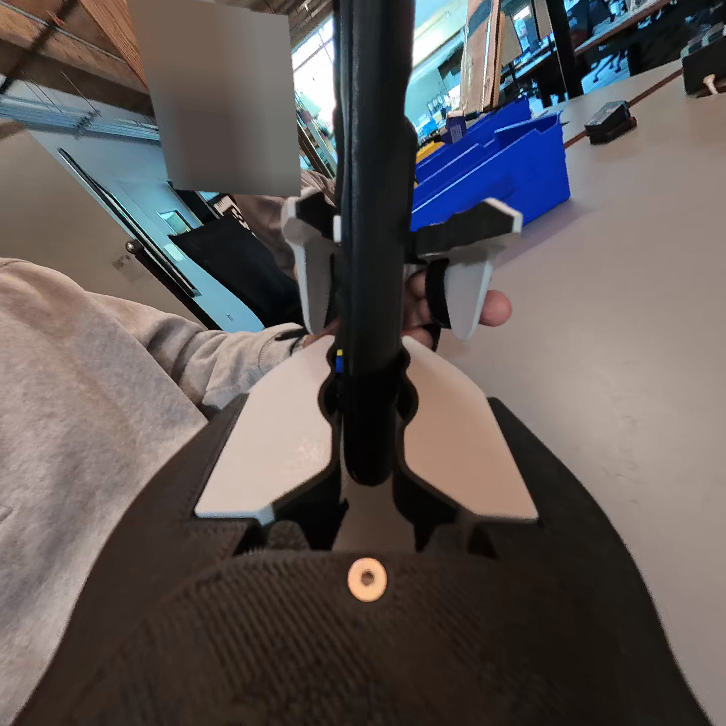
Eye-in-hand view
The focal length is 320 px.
Ranking the spot at (x=400, y=88) and the spot at (x=471, y=53) by depth, the farther comes out as the spot at (x=471, y=53).
The depth gap between the blue bin at (x=503, y=170) and the farther small black box at (x=609, y=121) is 4 in.
The picture puts the table at (x=607, y=348) at a depth of 8 in.
Of the spot at (x=358, y=39) and the spot at (x=213, y=351), the more distant from the viewpoint is the spot at (x=213, y=351).
distance from the spot at (x=8, y=501) to the table at (x=607, y=348) is roughly 17 in
The spot at (x=8, y=501) sits 9 in from the camera.
In the real scene, the blue bin at (x=503, y=170) and the small black box at (x=609, y=121) are separated by 10 in, point to point.
